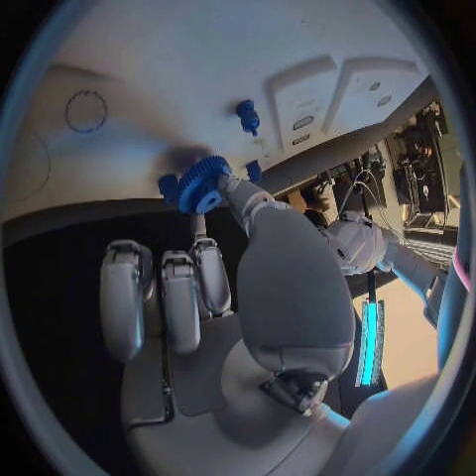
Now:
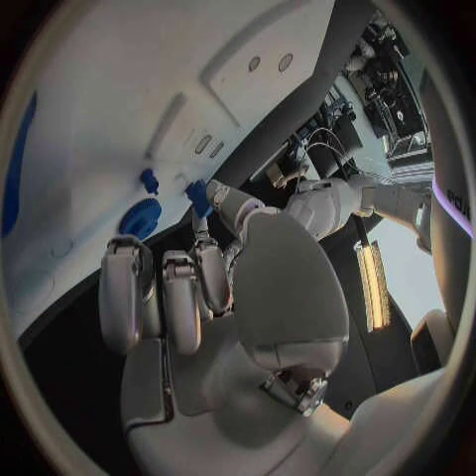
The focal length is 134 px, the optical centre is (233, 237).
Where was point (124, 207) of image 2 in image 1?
[197, 128]
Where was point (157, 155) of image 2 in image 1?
[279, 92]
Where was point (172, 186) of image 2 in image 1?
[244, 149]
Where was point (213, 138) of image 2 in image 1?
[308, 125]
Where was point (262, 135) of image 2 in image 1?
[322, 153]
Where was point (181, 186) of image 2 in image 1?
[248, 158]
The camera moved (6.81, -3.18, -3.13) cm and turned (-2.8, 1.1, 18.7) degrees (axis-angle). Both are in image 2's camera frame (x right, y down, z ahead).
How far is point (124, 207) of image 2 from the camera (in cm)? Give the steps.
Match in image 1: (197, 128)
Lens distortion: too large to triangulate
Depth ≈ 11.4 cm
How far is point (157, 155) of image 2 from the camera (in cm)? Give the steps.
Match in image 1: (279, 92)
Lens distortion: too large to triangulate
Depth ≈ 9.6 cm
